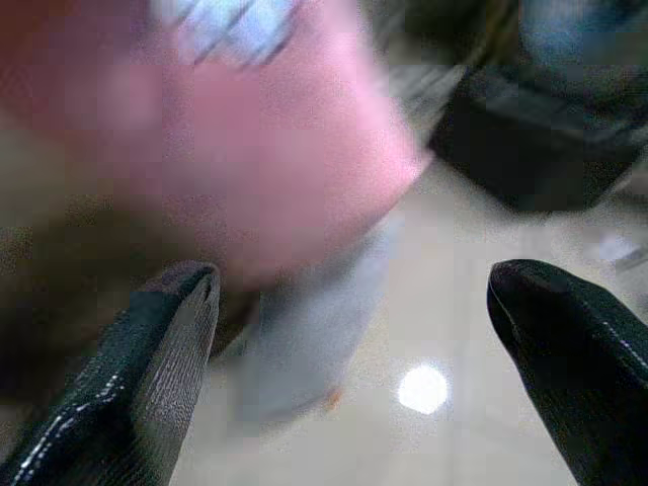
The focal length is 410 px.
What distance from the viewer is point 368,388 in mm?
871

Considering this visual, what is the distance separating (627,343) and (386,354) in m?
0.896

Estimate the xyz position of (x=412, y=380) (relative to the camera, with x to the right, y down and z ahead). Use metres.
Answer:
(0.197, 0.303, 0.900)

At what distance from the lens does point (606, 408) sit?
0.065 m

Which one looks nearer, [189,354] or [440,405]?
[189,354]

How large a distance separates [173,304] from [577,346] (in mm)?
70

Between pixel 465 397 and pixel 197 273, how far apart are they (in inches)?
36.97

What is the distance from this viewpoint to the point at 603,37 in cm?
96.1

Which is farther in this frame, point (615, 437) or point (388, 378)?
point (388, 378)

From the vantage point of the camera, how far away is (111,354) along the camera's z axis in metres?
0.061

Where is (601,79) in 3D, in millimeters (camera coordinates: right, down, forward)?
(697, -406, 1019)

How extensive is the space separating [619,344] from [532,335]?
0.022m

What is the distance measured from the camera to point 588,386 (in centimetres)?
6.8

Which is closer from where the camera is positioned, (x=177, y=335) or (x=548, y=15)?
(x=177, y=335)

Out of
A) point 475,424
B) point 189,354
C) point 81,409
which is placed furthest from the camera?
point 475,424

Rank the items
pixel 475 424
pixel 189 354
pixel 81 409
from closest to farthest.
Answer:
pixel 81 409 → pixel 189 354 → pixel 475 424

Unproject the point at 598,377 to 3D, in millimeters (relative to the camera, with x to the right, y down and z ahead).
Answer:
(44, 22, 65)

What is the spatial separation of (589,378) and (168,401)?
70 millimetres

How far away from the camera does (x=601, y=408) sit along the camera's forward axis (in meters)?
0.066

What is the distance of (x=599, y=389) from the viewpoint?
2.58 inches

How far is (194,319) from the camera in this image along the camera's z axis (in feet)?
0.275

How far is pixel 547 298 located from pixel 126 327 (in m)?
0.075

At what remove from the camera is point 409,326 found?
38.36 inches
